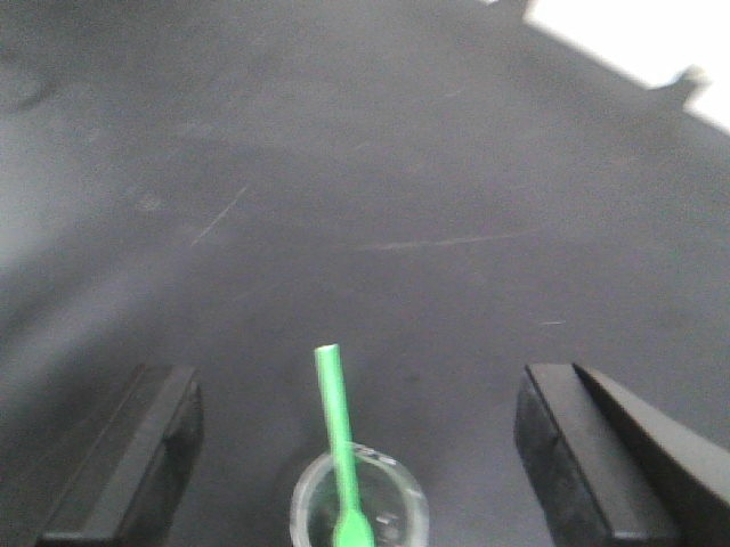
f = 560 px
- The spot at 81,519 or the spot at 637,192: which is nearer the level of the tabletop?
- The spot at 637,192 is lower.
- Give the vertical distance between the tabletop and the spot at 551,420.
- It's 18.2 centimetres up.
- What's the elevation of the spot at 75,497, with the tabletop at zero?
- It's 18.6 centimetres up.
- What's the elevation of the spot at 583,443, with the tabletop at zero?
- It's 18.6 centimetres up.
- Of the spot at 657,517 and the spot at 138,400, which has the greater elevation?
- The spot at 657,517 is higher.
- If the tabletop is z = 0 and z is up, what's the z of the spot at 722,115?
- It's 0.0 centimetres up.
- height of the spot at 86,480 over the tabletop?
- Its height is 18.3 centimetres.
